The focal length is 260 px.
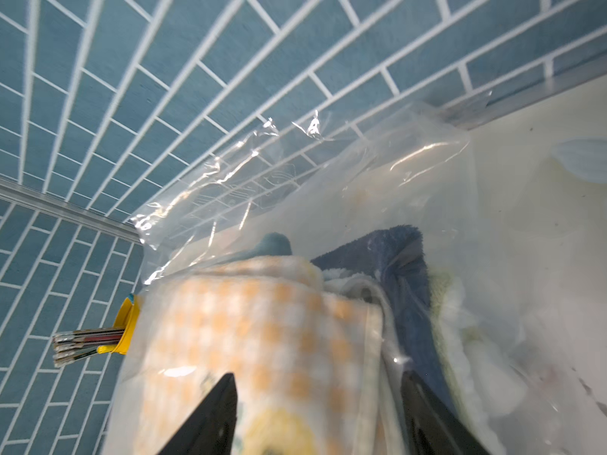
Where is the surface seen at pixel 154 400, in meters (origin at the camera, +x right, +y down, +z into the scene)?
(-0.116, 0.126, 0.198)

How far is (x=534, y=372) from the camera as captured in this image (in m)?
0.168

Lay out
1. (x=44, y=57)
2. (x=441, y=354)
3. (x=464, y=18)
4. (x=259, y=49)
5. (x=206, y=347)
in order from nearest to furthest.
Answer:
(x=441, y=354) → (x=206, y=347) → (x=464, y=18) → (x=259, y=49) → (x=44, y=57)

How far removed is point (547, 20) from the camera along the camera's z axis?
0.204 metres

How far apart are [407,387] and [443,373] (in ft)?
0.314

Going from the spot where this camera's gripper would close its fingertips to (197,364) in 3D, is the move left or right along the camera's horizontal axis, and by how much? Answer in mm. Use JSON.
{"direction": "left", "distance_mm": 80}

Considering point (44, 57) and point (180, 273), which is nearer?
point (180, 273)

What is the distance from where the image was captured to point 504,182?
232mm

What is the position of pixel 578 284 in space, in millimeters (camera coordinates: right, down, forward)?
(192, 37, 172)

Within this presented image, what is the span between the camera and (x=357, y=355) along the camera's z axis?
0.156m

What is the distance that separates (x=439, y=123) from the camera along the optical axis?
0.291 metres

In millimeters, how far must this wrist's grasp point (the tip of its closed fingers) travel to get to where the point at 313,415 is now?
59

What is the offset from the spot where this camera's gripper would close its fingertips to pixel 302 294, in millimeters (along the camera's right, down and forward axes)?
(-3, -11, 76)

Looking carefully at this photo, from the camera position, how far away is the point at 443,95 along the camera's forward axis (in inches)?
10.51

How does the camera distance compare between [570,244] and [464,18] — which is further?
[464,18]

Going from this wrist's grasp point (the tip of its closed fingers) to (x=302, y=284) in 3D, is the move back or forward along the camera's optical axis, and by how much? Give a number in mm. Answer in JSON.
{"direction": "forward", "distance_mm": 81}

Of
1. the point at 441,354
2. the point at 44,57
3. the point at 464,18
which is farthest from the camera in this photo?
the point at 44,57

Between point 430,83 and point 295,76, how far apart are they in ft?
0.458

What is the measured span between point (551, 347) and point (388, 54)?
257mm

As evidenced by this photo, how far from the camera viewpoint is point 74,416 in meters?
0.599

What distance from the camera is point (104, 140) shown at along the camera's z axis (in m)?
0.414

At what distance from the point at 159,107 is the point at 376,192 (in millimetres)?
298

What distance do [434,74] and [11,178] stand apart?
0.798 metres

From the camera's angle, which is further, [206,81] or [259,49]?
[206,81]

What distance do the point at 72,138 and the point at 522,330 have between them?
61.4 centimetres

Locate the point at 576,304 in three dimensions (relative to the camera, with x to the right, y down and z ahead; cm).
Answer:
(18.7, 4.9, 16.8)

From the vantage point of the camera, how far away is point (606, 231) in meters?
0.173
